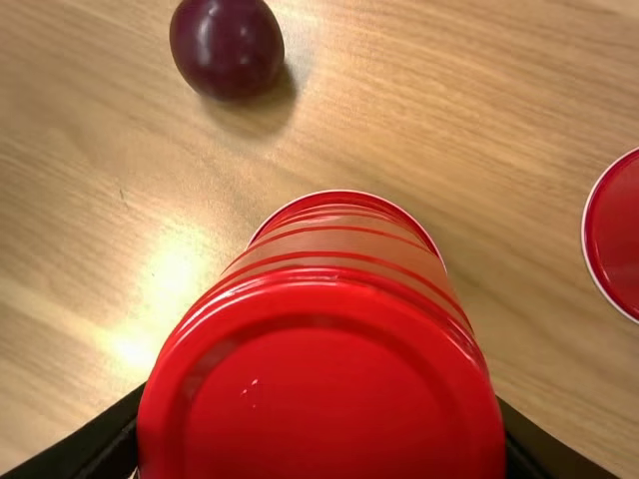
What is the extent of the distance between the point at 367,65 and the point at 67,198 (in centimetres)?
18.0

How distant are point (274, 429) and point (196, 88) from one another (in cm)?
17.1

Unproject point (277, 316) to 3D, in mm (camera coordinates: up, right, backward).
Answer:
(-13, -6, -67)

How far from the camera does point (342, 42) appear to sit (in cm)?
20.8

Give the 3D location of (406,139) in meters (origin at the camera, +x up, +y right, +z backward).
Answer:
(0.053, 0.049, -0.202)

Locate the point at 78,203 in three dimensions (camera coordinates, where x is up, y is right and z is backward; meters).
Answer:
(0.021, -0.130, -0.213)

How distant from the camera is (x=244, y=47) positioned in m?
0.17

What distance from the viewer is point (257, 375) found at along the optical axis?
0.228 ft

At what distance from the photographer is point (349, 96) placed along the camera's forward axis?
20.6 cm

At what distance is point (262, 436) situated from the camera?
71 mm

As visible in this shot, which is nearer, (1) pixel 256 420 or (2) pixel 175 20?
(1) pixel 256 420

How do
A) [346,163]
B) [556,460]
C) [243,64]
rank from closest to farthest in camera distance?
[556,460]
[243,64]
[346,163]

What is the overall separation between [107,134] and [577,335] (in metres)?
0.27

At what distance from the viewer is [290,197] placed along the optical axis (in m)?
0.20

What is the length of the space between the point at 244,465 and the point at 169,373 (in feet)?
0.07

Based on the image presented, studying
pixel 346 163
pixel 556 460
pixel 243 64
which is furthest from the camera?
pixel 346 163

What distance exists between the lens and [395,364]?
2.64 inches

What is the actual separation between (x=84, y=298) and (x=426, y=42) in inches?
9.06

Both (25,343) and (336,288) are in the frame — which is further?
(25,343)

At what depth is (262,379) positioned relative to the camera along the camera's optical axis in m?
0.07

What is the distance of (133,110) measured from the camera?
0.703ft

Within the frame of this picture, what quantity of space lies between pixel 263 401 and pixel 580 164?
203mm
